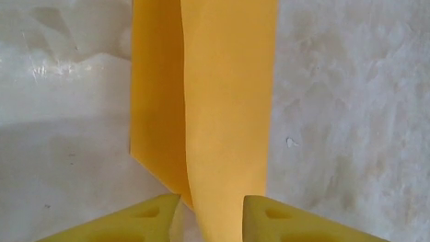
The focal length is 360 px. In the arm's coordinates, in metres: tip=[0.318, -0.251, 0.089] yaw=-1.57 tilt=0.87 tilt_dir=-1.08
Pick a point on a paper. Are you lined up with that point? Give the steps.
Paper: pixel (226, 41)
Spot straight below the gripper: (79, 153)
Gap right in the image ~ 0.072 m
Gap up in the image ~ 0.046 m
Image right, in the arm's axes = (cos(yaw), sin(yaw)) = (cos(-1.57), sin(-1.57)) = (0.001, -1.000)
Image up, in the arm's axes = (-sin(yaw), cos(yaw)) = (1.000, 0.001)
Move = gap right * image right + gap up * image up = 0.072 * (0.001, -1.000) + 0.046 * (1.000, 0.001) = (0.046, -0.072) m
New position = tip + move = (0.318, -0.251) + (0.046, -0.072) = (0.364, -0.323) m
Distance to move = sqrt(0.046**2 + (-0.072)**2) = 0.085 m
Lined up (within 0.02 m)? 0.085 >= 0.02, so no
